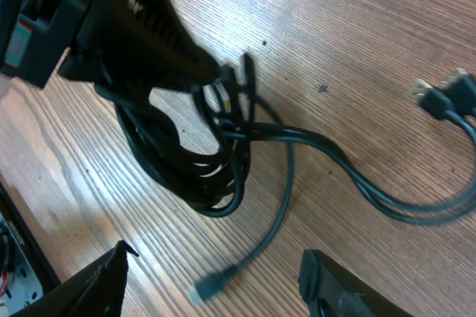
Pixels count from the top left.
**Along the approach axis only, how far from the fingertips to the plug at pixel [427, 95], in centimetres?**
14.8 centimeters.

**is the plug at pixel [427, 95] more right than the gripper fingers
Reply YES or NO.**
YES.

**In the end effector frame, what up/down move lines me up with the plug at pixel [427, 95], in centimetres?**
Up: 2.4 centimeters.

